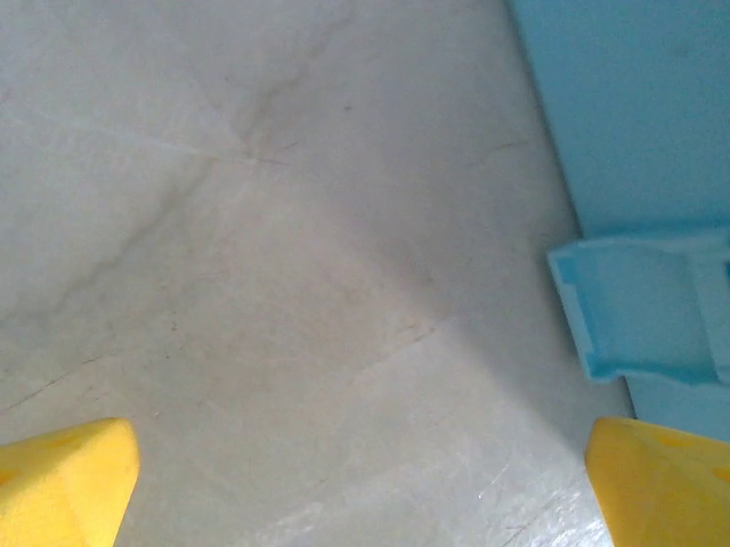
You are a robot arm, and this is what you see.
Between the surface at (389, 500) and the surface at (185, 228), the greater distance from the camera belongs to the surface at (389, 500).
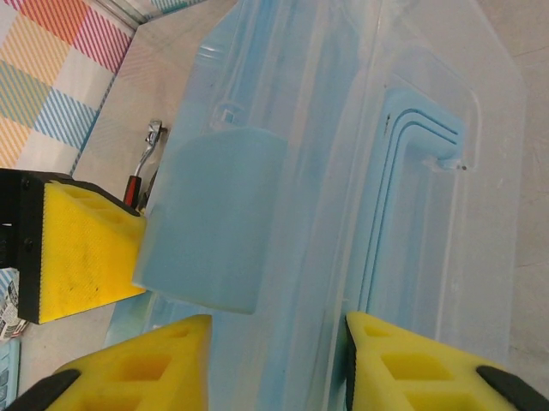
Between the surface at (68, 251) and the surface at (233, 242), the greater distance from the camera belongs to the surface at (68, 251).
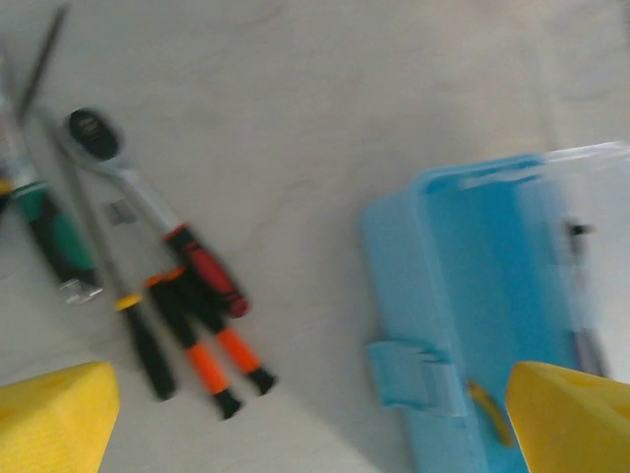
Between the surface at (35, 160) and the surface at (303, 270), the greater distance from the camera belongs to the surface at (303, 270).
